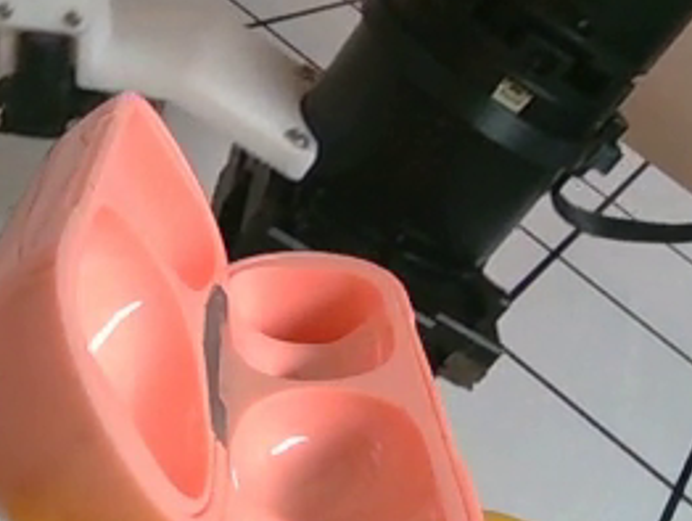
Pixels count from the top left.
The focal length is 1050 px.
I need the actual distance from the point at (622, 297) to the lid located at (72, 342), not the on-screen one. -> 19.2 in
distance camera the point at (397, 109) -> 8.5 in
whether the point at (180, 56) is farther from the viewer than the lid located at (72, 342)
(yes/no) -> Yes
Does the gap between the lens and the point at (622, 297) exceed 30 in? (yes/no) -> No
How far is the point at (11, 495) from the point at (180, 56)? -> 6.2 in
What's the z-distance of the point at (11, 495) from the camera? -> 2.8 in
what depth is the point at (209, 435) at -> 3.2 in
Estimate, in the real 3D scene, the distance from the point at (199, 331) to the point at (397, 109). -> 5.2 in
